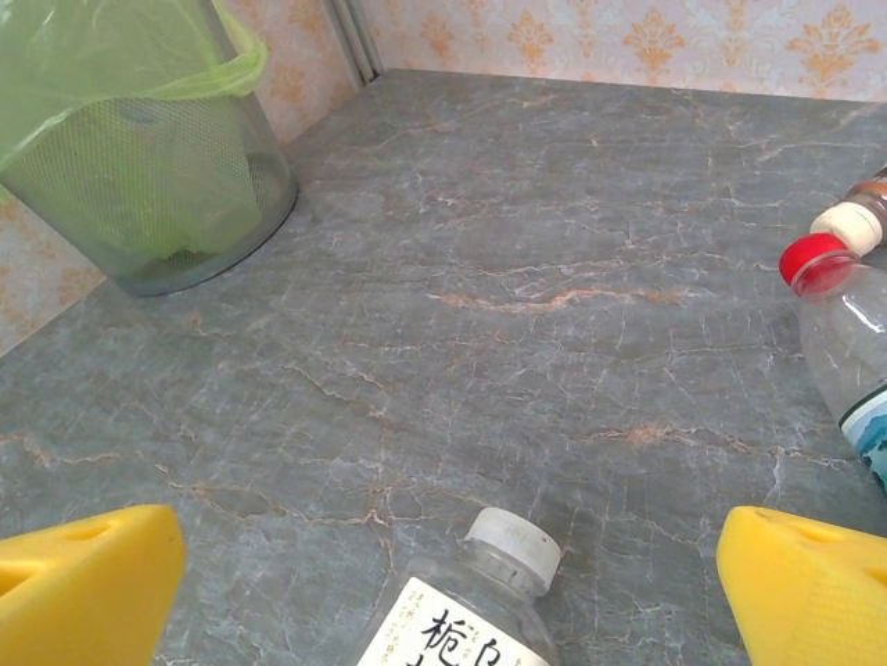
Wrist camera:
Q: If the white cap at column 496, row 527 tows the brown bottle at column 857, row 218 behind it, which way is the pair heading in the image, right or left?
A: left
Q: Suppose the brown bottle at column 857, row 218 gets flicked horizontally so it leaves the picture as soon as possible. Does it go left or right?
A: right
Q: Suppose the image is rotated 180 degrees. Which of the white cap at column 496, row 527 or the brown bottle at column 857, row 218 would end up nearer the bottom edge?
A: the brown bottle
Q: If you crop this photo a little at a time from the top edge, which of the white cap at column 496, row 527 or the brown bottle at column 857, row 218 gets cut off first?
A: the brown bottle
